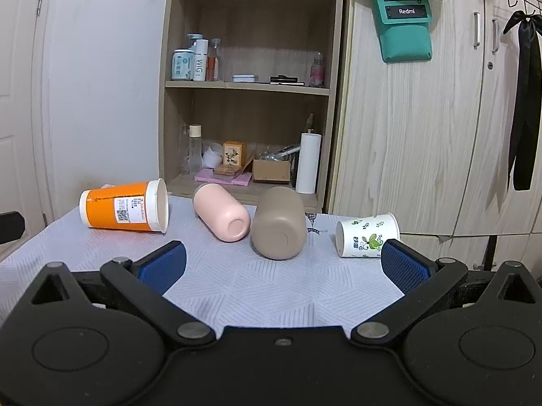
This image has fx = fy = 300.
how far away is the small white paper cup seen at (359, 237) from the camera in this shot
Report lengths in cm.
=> 39.7
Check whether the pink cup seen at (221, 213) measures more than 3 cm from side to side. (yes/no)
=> Yes.
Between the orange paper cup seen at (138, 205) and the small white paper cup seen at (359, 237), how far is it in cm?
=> 31.0
